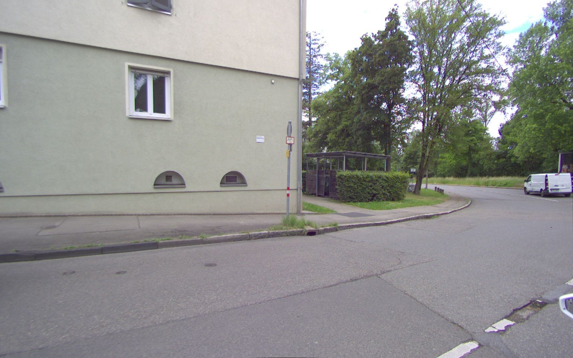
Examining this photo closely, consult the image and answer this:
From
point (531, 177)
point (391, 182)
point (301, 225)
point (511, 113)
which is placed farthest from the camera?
point (511, 113)

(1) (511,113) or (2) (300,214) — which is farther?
(1) (511,113)

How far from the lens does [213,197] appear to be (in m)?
9.72

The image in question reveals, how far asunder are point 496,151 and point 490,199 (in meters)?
41.7

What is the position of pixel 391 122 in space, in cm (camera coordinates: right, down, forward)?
(1034, -536, 2894)

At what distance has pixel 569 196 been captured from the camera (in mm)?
21554

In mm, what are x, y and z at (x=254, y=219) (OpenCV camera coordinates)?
(-944, 1159, 8706)

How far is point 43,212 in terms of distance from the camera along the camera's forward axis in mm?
7729

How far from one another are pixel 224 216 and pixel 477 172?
61.0m

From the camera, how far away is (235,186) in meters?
9.98

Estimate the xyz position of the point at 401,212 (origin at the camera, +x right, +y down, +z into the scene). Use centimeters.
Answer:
(478, 132, 1218)

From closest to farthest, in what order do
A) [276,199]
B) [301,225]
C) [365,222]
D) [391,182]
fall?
[301,225] → [365,222] → [276,199] → [391,182]

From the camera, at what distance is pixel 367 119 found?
81.0ft

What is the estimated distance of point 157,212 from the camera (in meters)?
8.87

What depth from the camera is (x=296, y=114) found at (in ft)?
35.3

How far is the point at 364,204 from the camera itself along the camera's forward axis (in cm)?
1441

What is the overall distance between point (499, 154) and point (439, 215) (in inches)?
2163

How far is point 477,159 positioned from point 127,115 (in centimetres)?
5977

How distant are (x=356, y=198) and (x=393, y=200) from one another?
2028mm

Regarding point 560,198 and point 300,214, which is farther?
point 560,198

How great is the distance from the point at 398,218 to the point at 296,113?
5459 millimetres

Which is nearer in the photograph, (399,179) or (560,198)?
(399,179)

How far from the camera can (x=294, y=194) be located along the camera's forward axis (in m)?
11.0
